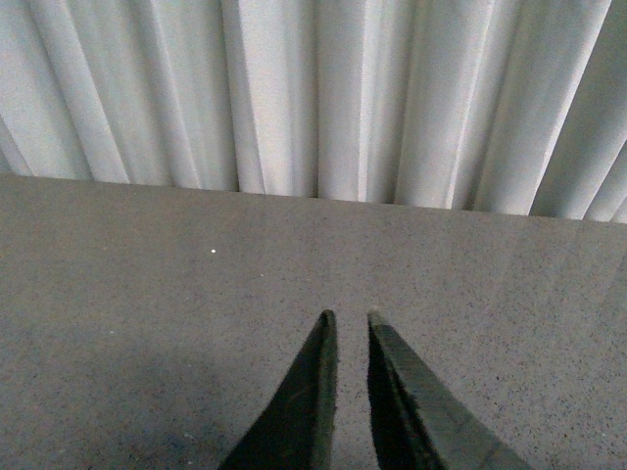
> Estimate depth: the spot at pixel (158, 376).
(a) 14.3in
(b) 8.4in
a
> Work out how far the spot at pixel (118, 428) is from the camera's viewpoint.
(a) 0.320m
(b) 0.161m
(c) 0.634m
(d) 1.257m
a
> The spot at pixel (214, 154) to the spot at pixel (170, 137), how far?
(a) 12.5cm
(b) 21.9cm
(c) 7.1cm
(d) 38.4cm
c
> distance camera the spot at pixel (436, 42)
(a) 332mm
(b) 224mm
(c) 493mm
c
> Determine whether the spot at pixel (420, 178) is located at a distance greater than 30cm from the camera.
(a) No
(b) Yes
b
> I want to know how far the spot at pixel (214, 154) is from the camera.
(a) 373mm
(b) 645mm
b
